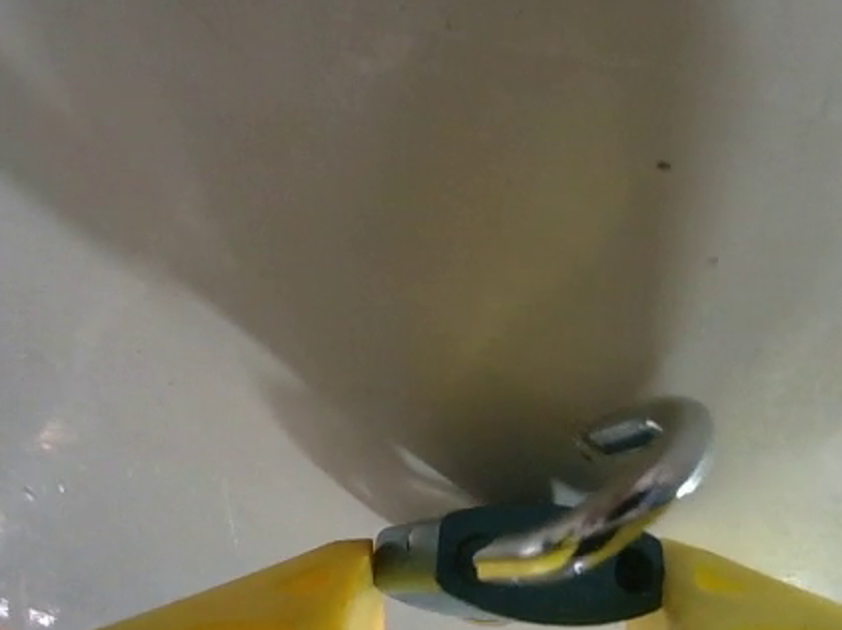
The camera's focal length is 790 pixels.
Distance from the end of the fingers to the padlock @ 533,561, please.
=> 0.018 metres
